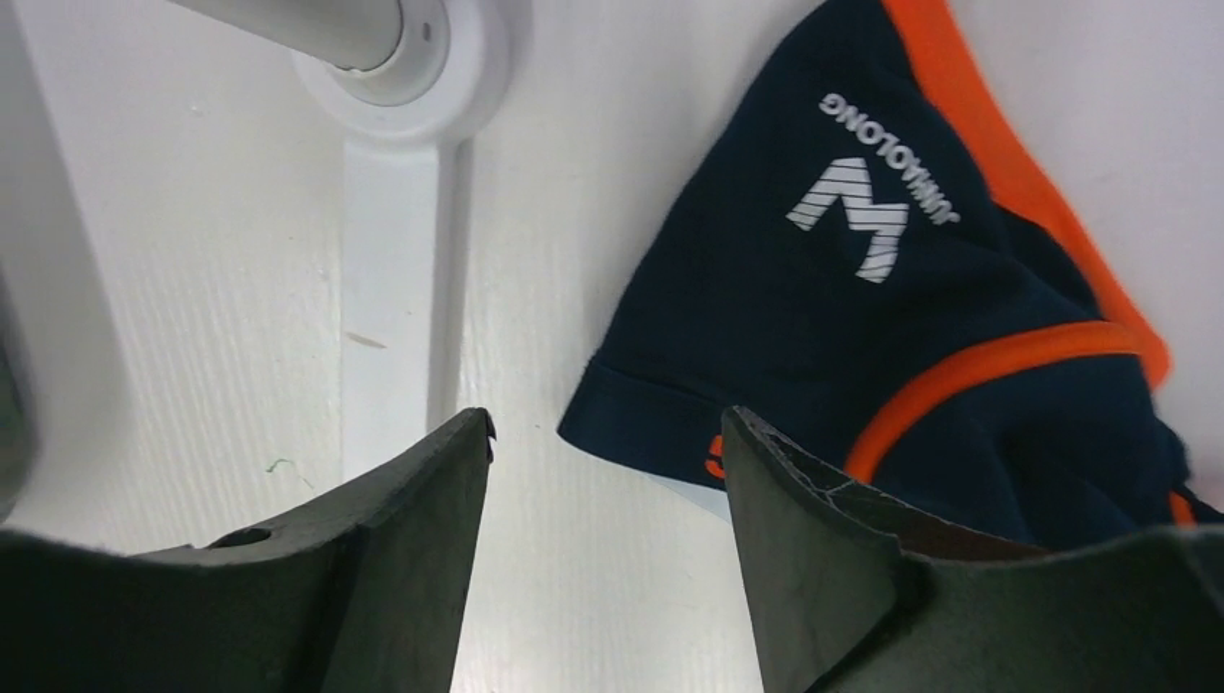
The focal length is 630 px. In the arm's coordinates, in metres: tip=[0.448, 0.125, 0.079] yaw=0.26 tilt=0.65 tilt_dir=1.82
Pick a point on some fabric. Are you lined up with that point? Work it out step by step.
Fabric: at (873, 295)
Spot straight below the gripper: (603, 359)
Error right in the image ≈ 0.084 m
Error up in the image ≈ 0.022 m
Image right, in the arm's axes = (cos(yaw), sin(yaw)) = (cos(0.26), sin(0.26)) = (0.966, 0.257)
Image up, in the arm's axes = (-sin(yaw), cos(yaw)) = (-0.257, 0.966)
Move = error right × image right + error up × image up = 0.084 × (0.966, 0.257) + 0.022 × (-0.257, 0.966) = (0.075, 0.043) m
Target = tip + move = (0.448, 0.125) + (0.075, 0.043) = (0.523, 0.168) m
Distance to move = √(0.075² + 0.043²) = 0.086 m
Lined up (within 0.02 m)? 0.086 ≥ 0.02, so no
